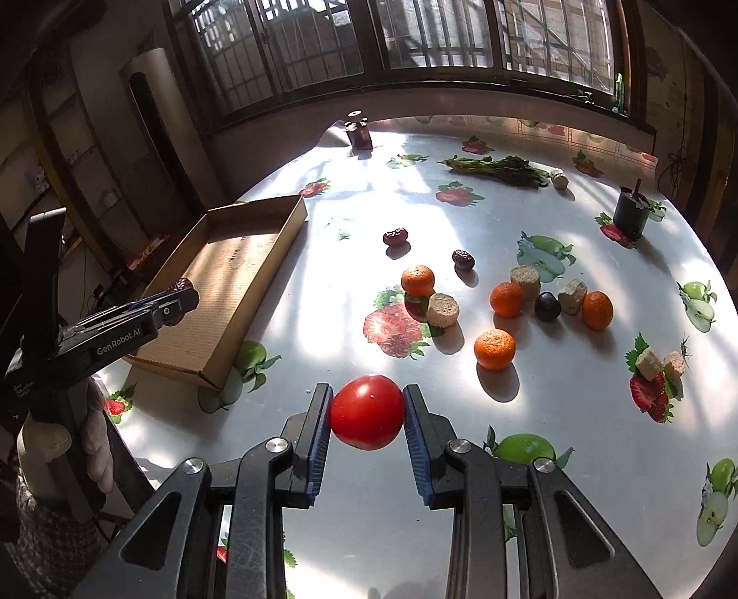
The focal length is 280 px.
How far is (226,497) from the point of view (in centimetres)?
6.2

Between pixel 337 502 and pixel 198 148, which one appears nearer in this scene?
pixel 337 502

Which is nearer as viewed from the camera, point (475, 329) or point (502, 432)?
point (502, 432)

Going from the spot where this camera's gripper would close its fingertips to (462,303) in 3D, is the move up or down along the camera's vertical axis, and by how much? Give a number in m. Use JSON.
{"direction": "up", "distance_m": 0.051}

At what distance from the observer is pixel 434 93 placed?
939 mm

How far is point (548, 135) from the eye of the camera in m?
0.437

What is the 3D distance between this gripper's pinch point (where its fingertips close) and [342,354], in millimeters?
122

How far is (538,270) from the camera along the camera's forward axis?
265mm

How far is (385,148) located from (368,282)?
472 mm

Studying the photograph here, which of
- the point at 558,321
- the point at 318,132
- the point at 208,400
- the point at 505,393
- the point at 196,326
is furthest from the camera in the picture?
the point at 318,132

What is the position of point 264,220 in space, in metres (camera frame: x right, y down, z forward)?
(-0.162, -0.157, 0.416)

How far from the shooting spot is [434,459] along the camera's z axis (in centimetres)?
7.3

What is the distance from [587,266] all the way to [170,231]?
180.0 centimetres

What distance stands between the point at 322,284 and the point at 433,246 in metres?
0.137

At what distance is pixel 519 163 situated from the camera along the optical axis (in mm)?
372

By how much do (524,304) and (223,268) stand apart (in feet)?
1.267

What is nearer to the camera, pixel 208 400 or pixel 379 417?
pixel 379 417

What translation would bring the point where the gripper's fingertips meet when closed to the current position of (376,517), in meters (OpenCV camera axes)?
(0.007, 0.099, 0.029)

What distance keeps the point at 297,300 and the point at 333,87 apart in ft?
5.005

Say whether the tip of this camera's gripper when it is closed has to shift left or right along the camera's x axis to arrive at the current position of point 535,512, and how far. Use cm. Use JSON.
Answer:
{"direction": "right", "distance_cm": 4.4}

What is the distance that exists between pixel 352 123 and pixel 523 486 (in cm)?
77.3

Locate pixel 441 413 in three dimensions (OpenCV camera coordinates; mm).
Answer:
(57, 71, 198)

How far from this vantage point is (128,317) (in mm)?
130

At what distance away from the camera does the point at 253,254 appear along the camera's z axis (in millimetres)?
375

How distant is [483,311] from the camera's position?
0.248m

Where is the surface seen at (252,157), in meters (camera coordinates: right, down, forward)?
(-0.765, -1.097, 1.595)

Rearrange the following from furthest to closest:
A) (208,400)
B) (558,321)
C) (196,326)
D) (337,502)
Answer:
(196,326) > (208,400) > (558,321) > (337,502)
